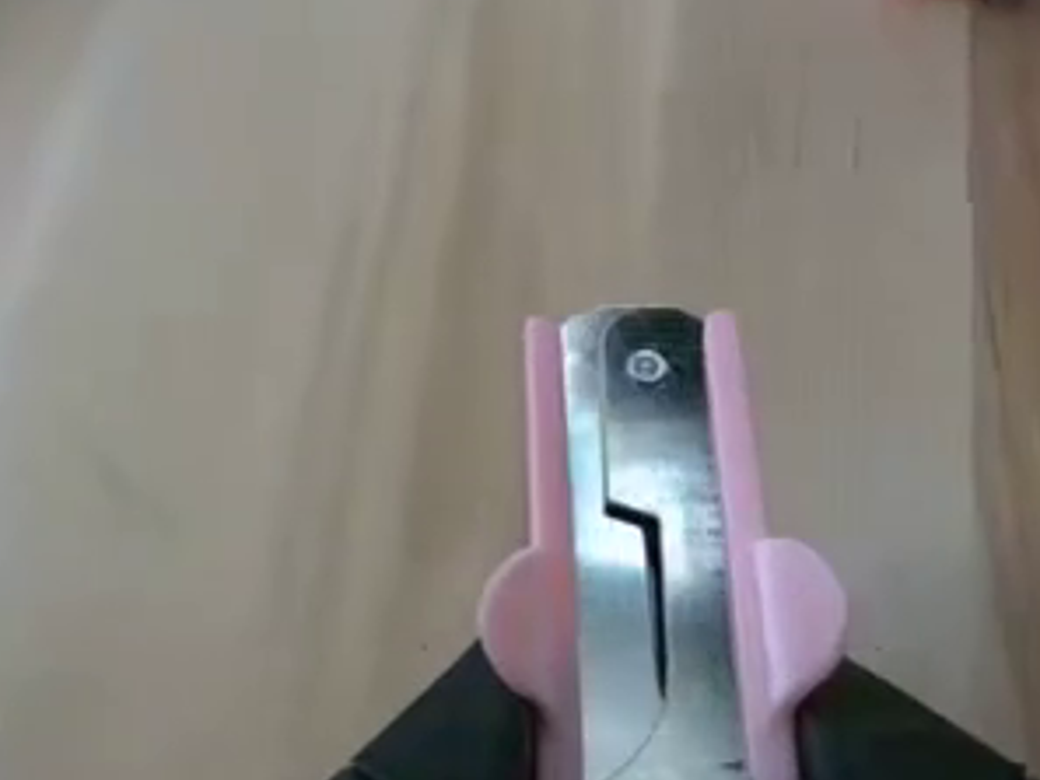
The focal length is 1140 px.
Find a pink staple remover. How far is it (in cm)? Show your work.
Pixel: (660, 617)
Endpoints: (494, 576), (823, 566)
Apparent size = √((823 − 494)² + (576 − 566)²) = 329 px
Physical size ≈ 2.9 cm
Distance = focal length × physical size / apparent size = 1140 × 2.9 / 329 = 10.0 cm
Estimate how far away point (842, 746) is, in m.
0.081
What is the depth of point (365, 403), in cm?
15.7
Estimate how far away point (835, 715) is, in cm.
8.6
